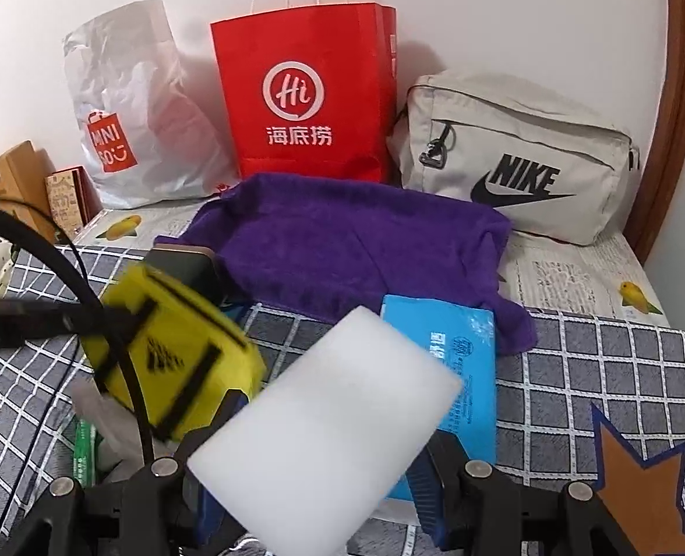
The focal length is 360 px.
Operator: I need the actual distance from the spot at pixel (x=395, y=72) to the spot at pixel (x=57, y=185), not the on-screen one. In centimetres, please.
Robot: It comes to 89 cm.
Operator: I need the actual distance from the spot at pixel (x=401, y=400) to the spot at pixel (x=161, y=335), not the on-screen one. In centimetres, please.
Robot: It comes to 16 cm.
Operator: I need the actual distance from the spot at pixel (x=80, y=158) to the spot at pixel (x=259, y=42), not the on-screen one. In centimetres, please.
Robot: It comes to 65 cm.
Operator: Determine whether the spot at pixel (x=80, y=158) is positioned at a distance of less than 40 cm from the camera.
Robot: nope
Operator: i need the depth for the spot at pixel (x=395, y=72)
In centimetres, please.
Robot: Estimated at 46 cm.
